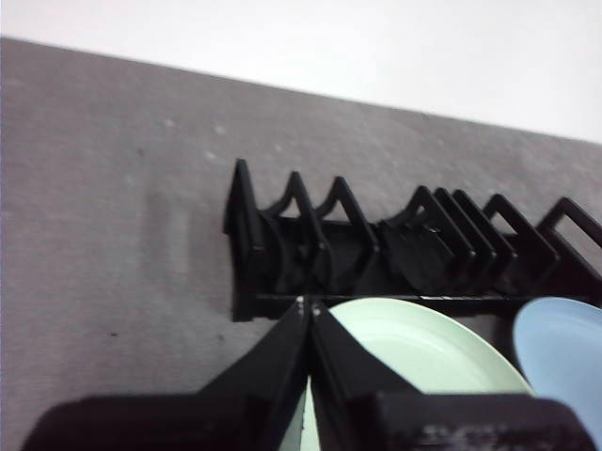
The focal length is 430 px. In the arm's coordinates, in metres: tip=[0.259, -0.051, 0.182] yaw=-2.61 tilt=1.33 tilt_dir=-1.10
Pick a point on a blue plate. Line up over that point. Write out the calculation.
Blue plate: pixel (557, 329)
Going straight down, the gripper lands: below the picture
Error right in the picture ≈ 0.301 m
Error up in the picture ≈ 0.210 m
Picture right, in the arm's axes = (cos(yaw), sin(yaw)) = (cos(-2.61), sin(-2.61)) = (-0.862, -0.507)
Picture up, in the arm's axes = (-sin(yaw), cos(yaw)) = (0.507, -0.862)
Move = error right × picture right + error up × picture up = 0.301 × (-0.862, -0.507) + 0.210 × (0.507, -0.862) = (-0.153, -0.334) m
Goal = tip + move = (0.259, -0.051) + (-0.153, -0.334) = (0.106, -0.385) m
Distance to move = √((-0.153)² + (-0.334)²) = 0.367 m
Lined up before the move (within 0.02 m)? 0.367 ≥ 0.02, so no
